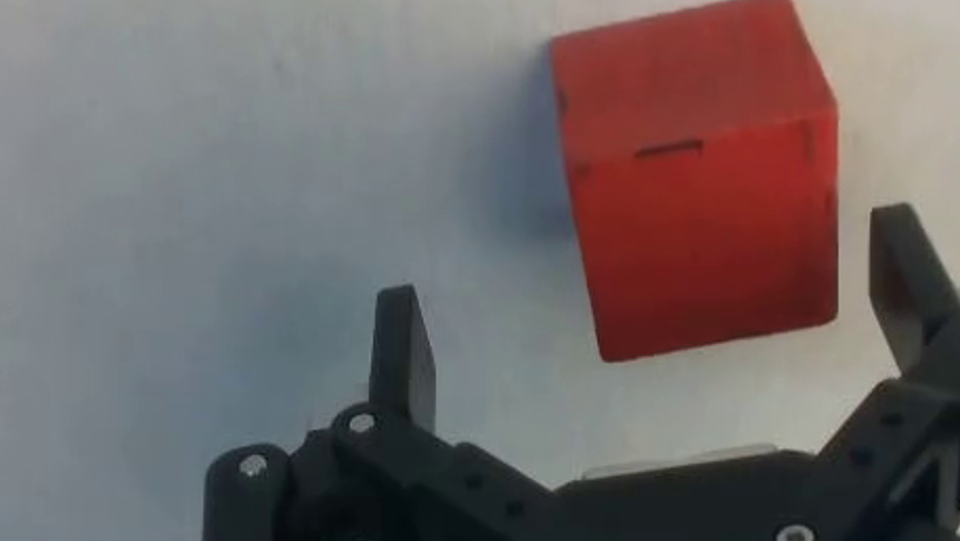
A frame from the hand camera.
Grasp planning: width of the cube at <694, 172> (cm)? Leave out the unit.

4.9

